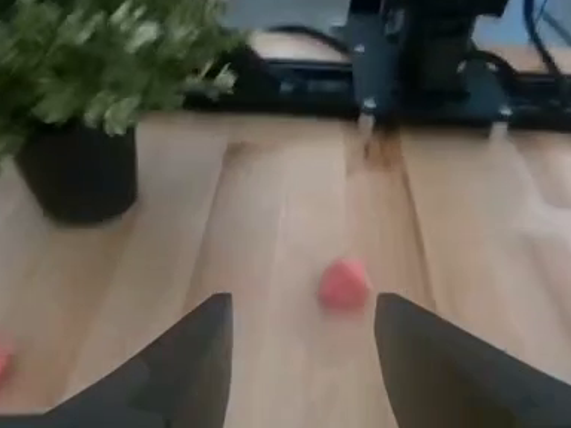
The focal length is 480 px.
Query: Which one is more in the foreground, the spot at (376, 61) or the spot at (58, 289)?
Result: Looking at the spot at (376, 61) and the spot at (58, 289), the camera sits closer to the spot at (58, 289).
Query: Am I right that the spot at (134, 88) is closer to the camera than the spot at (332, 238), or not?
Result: yes
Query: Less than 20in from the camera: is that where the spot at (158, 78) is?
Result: yes
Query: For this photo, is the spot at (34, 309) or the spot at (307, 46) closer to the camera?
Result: Between the spot at (34, 309) and the spot at (307, 46), the one that comes first in depth is the spot at (34, 309).
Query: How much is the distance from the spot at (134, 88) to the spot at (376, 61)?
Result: Measured point to point, the spot at (134, 88) and the spot at (376, 61) are 11.5in apart.
